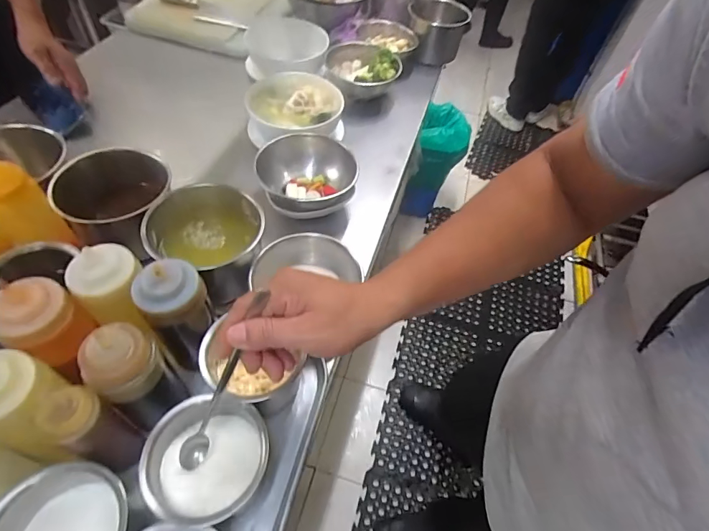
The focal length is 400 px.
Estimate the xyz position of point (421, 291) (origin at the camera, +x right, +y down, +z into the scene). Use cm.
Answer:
(6.2, 2.4, 37.4)

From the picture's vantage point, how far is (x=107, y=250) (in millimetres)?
420

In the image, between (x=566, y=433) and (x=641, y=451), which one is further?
(x=566, y=433)

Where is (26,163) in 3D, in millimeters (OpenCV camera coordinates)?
(-545, -169, 669)

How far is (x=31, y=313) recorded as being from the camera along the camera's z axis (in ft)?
1.250

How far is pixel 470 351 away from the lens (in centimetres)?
145.0

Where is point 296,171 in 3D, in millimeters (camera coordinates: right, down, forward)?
(-103, -168, 721)

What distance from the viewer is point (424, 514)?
1.137 meters

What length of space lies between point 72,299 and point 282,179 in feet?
1.280

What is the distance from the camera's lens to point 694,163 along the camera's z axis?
11.05 inches

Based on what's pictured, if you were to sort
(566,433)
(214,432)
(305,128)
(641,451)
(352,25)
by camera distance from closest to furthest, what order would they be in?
(641,451) < (566,433) < (214,432) < (305,128) < (352,25)

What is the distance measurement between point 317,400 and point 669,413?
37.1cm

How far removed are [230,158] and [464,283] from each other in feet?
2.060

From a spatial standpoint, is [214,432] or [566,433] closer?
[566,433]

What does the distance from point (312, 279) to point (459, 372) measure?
46.51 inches

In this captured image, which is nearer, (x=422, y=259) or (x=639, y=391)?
(x=639, y=391)

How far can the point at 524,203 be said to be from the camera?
1.240ft

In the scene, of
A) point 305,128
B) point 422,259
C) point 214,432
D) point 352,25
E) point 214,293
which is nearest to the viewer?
point 422,259

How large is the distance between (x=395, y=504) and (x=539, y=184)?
108.4 cm

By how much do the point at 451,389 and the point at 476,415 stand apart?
0.108 m

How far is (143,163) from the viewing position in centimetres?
63.7

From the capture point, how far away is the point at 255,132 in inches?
30.04

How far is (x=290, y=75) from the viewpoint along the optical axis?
0.825m
